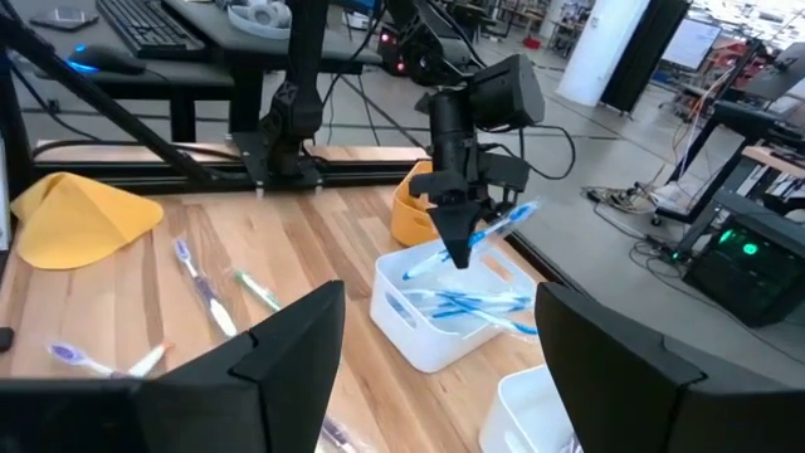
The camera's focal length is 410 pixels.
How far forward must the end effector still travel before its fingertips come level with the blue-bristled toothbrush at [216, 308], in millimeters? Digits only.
313
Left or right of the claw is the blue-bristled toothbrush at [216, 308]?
left
